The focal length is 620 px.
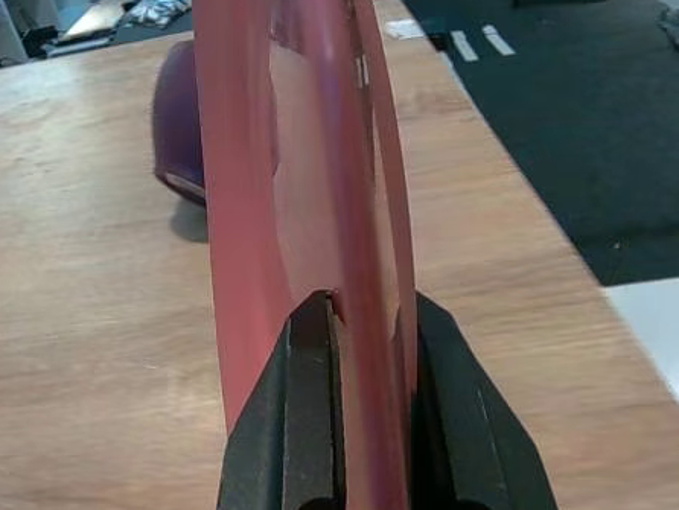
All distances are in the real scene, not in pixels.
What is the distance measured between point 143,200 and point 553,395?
0.797 feet

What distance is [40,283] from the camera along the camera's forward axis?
0.294m

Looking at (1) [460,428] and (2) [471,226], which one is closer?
(1) [460,428]

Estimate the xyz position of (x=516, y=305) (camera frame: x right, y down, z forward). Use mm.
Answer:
(65, 18, 233)

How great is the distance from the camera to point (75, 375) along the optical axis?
0.238 metres

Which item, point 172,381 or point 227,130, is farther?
point 172,381

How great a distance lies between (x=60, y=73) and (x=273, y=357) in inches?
23.79

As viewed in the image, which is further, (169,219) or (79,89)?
(79,89)

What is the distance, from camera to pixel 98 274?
11.47 inches

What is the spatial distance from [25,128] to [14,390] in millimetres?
313

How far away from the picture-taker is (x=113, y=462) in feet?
0.665

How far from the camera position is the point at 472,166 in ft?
1.045

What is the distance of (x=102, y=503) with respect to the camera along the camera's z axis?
0.191 metres

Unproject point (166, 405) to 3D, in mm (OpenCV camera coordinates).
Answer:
(-62, 54, 219)

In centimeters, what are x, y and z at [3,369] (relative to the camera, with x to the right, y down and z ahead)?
(-14.0, 4.8, 24.7)

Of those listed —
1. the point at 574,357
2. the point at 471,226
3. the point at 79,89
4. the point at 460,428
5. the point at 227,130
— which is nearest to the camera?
the point at 460,428

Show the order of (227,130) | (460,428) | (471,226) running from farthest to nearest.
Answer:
(471,226) → (227,130) → (460,428)

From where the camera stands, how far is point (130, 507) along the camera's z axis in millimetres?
188

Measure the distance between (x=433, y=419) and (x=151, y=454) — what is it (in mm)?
155

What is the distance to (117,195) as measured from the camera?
0.356 metres

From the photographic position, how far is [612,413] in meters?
0.192

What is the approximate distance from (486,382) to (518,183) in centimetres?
23.8

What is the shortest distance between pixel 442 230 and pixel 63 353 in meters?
0.171
